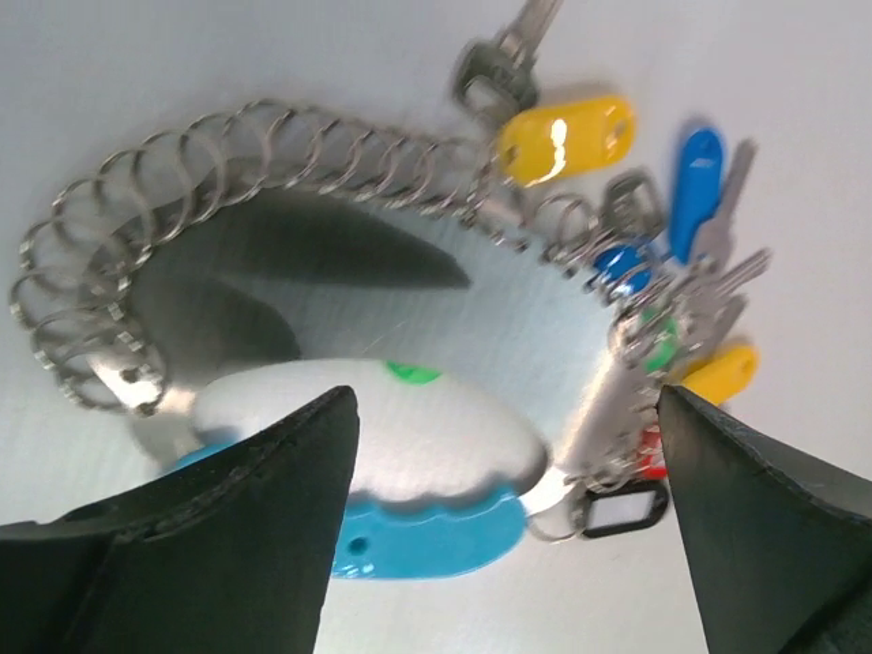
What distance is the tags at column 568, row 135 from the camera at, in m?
0.175
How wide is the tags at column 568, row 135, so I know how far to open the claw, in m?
0.021
